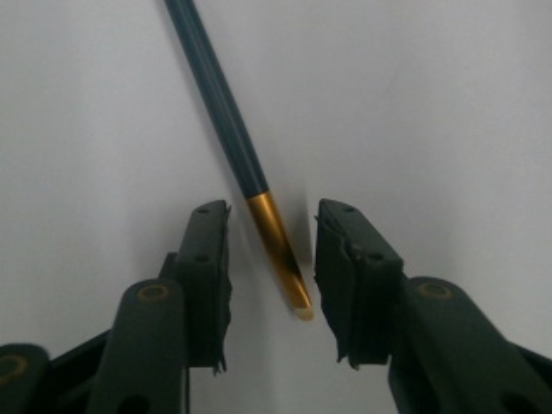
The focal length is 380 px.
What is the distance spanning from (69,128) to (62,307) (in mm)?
50

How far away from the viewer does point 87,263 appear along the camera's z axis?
0.101m

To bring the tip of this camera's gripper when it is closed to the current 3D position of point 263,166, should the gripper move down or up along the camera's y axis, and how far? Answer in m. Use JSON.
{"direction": "up", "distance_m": 0.018}

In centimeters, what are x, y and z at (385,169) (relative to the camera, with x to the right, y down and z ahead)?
(3.3, -1.1, 11.8)

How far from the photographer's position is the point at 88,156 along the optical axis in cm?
9.8

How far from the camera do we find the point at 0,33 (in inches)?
3.48

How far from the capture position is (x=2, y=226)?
94mm

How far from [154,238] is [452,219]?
9.3 centimetres

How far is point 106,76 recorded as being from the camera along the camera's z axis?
96 mm

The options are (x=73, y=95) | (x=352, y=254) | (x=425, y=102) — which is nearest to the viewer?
(x=352, y=254)

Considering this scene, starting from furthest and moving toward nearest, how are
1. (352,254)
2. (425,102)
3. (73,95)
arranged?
(425,102) > (73,95) > (352,254)

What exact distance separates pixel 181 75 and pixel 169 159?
0.076 ft

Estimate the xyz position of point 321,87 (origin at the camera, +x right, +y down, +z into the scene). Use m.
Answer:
(0.013, -0.035, 0.110)

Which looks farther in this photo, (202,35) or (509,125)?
(509,125)

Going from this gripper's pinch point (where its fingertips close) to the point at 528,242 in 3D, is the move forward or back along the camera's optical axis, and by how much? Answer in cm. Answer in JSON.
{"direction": "forward", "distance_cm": 2.1}

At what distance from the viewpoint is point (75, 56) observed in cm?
9.3

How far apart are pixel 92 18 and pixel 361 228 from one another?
0.281ft

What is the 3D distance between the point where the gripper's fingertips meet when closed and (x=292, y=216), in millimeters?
8

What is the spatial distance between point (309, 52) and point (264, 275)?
0.217 feet

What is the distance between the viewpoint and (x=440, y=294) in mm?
67

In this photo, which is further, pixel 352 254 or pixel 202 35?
pixel 202 35

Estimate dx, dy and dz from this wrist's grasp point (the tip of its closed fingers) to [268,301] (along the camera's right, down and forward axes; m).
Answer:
(-0.001, 0.022, 0.002)

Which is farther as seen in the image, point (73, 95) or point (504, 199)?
point (504, 199)

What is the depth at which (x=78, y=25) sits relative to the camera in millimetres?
92

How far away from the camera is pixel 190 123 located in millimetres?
103

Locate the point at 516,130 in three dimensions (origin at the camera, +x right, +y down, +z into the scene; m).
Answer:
(0.076, -0.024, 0.126)

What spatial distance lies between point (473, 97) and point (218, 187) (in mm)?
83
